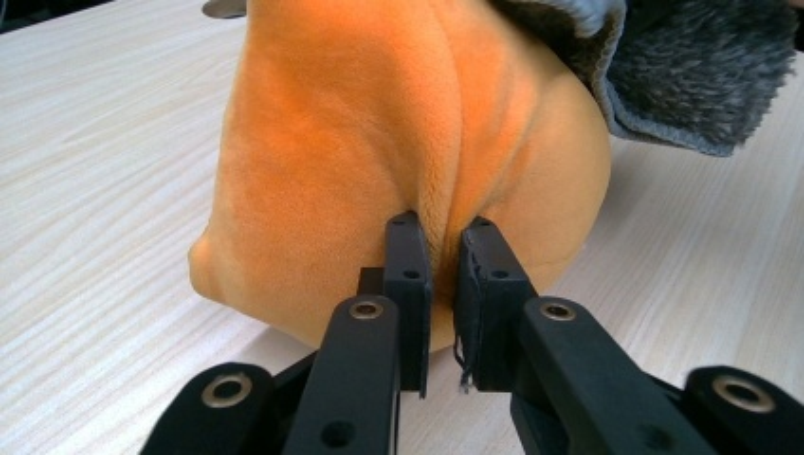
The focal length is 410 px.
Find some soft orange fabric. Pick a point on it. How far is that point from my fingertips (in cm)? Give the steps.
Where the fingertips would meet: pixel (439, 251), depth ≈ 11.2 cm
Soft orange fabric: pixel (408, 109), depth ≈ 9.0 cm
Forward = object depth - fingertip depth = 9.0 - 11.2 = -2.2 cm
Right of the fingertips ≈ -0.9 cm
Down from the fingertips ≈ -3.3 cm
Total distance = √(forward² + right² + down²) = √((-2.2)² + (-0.9)² + (-3.3)²) = 4.1 cm
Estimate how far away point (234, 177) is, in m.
0.102
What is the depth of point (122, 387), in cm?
14.6
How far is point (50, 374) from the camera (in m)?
0.149
